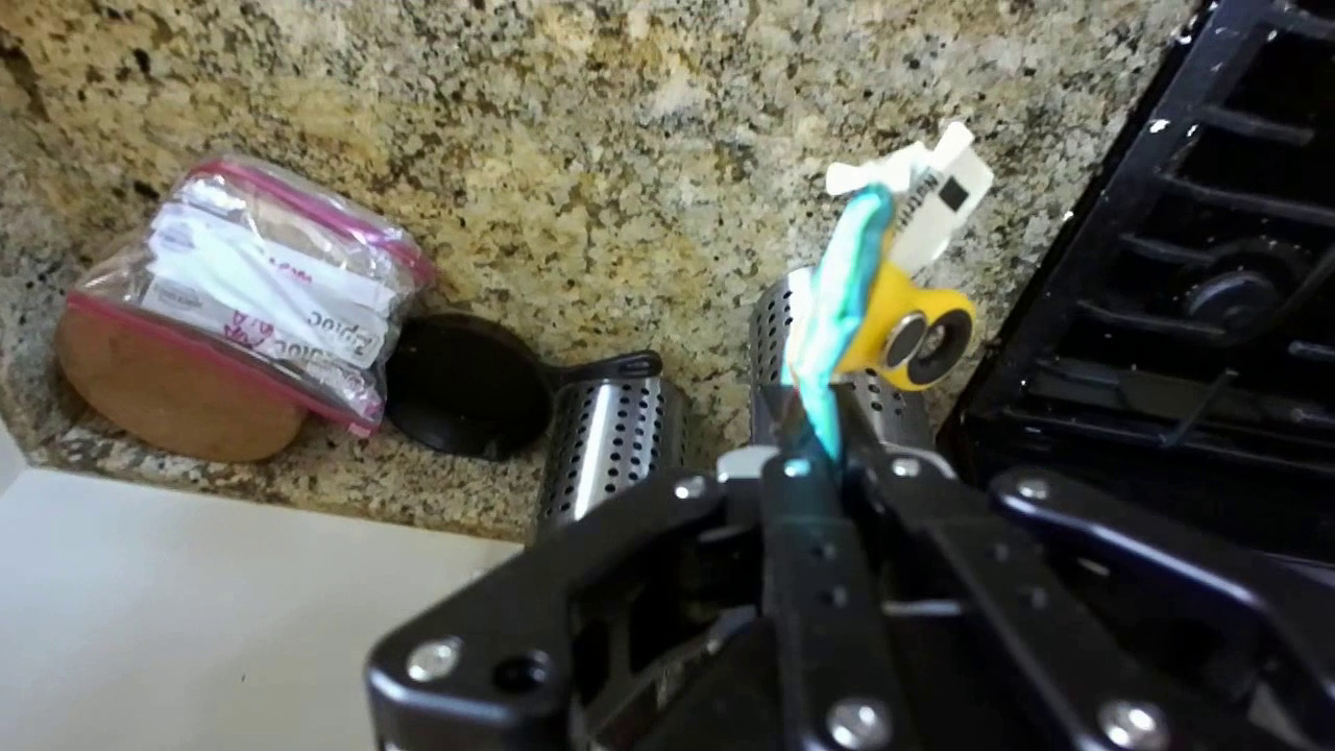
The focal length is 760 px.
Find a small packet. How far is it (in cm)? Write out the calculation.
Position in the image: (262, 267)
Edge pixels: (221, 366), (304, 179)
Apparent size = √((304 − 221)² + (366 − 179)²) = 205 px
Physical size ≈ 14.3 cm
Depth = focal length × physical size ÷ apparent size = 760 × 14.3 ÷ 205 = 53.0 cm
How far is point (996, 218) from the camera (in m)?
0.536
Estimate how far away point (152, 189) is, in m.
0.568
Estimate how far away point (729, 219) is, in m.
0.551
